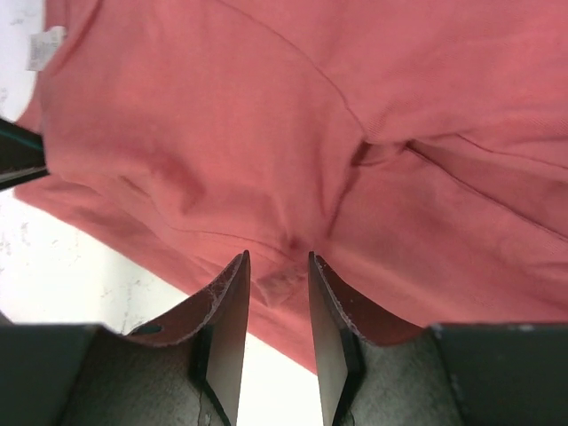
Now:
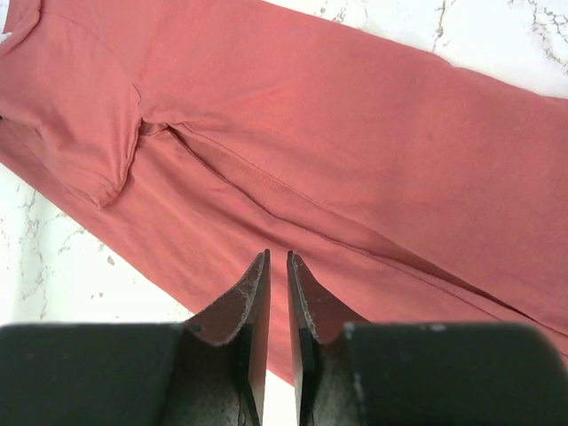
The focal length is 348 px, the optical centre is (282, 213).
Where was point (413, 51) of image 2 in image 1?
out of view
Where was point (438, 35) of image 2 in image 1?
out of view
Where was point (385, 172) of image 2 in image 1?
out of view
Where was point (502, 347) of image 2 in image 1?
on the gripper
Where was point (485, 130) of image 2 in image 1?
out of view
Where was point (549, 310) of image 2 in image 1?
out of view
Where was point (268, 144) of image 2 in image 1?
out of view
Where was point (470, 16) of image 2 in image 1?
out of view
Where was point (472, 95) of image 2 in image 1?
out of view
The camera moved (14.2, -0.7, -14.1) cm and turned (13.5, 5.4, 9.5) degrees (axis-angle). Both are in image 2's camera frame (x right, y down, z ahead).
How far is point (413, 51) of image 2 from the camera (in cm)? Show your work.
In image 1: out of view, so can't triangulate
Estimated depth ≈ 23.3 cm
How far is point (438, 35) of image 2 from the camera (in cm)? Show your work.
In image 1: out of view, so can't triangulate
Estimated depth ≈ 22.9 cm
